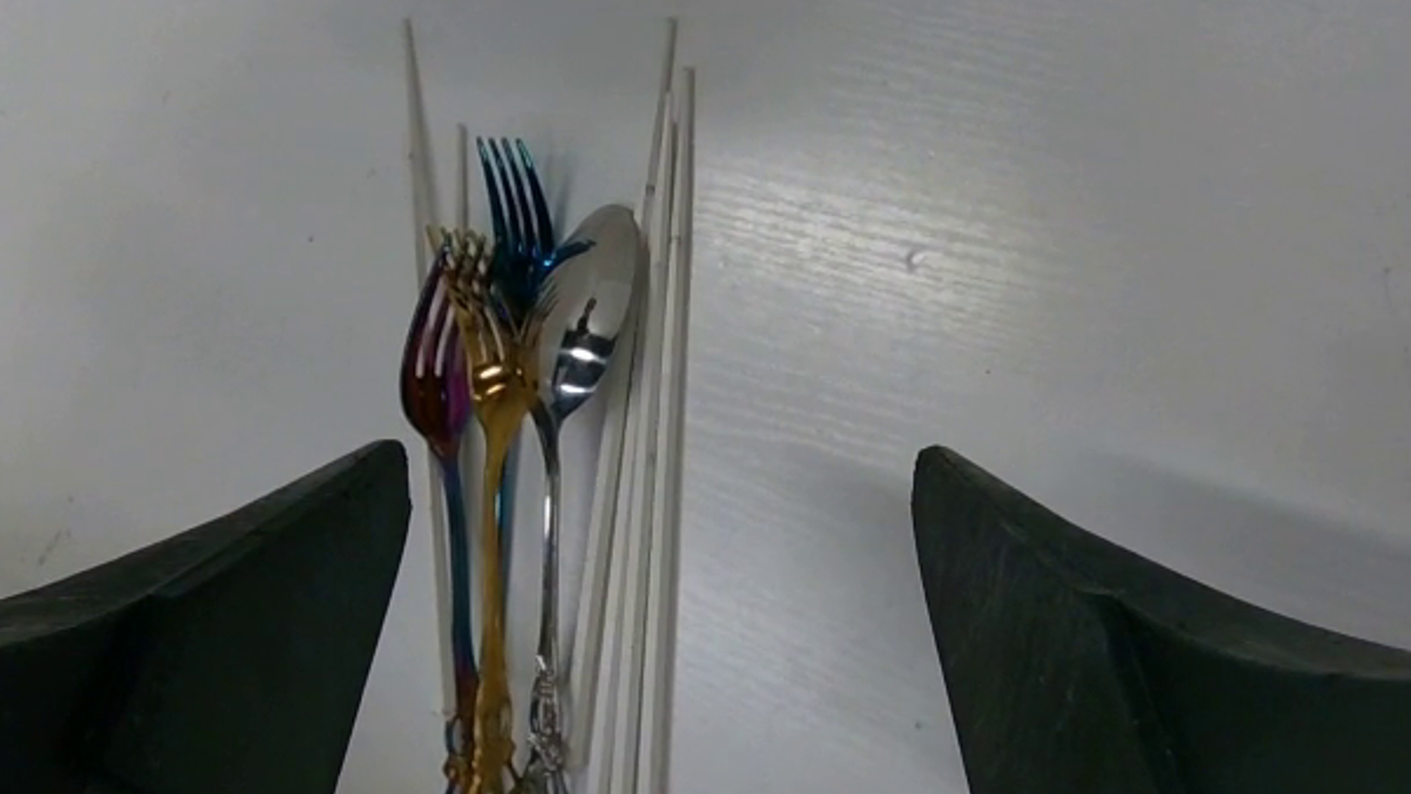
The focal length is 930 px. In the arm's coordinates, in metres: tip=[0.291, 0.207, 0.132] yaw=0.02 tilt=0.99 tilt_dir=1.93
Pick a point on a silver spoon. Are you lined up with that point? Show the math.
Silver spoon: pixel (585, 308)
Going straight down, the gripper lands at: (864, 432)
Offset right in the image ~ -0.085 m
Offset up in the image ~ 0.037 m
Image right, in the arm's axes = (cos(yaw), sin(yaw)) = (cos(0.02), sin(0.02)) = (1.000, 0.020)
Image up, in the arm's axes = (-sin(yaw), cos(yaw)) = (-0.020, 1.000)
Move = offset right * image right + offset up * image up = -0.085 * (1.000, 0.020) + 0.037 * (-0.020, 1.000) = (-0.086, 0.035) m
Goal = tip + move = (0.291, 0.207) + (-0.086, 0.035) = (0.205, 0.242) m
Length of the move = sqrt((-0.086)**2 + 0.035**2) = 0.093 m
Lined up (within 0.02 m)? 0.093 >= 0.02, so no
